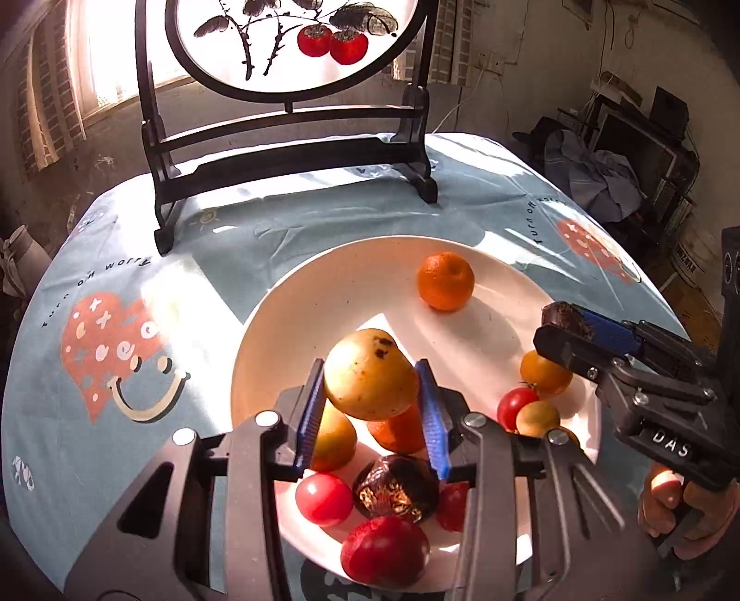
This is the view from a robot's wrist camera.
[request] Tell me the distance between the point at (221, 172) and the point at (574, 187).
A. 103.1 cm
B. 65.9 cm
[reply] A. 103.1 cm
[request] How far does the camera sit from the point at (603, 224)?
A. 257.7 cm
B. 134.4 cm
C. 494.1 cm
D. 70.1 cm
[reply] D. 70.1 cm
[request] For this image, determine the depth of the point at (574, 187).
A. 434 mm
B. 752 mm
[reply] B. 752 mm
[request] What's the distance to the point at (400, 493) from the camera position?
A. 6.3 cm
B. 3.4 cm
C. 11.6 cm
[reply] C. 11.6 cm
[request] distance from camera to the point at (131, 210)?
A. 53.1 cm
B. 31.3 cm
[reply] B. 31.3 cm
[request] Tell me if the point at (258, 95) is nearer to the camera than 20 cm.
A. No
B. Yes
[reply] A. No
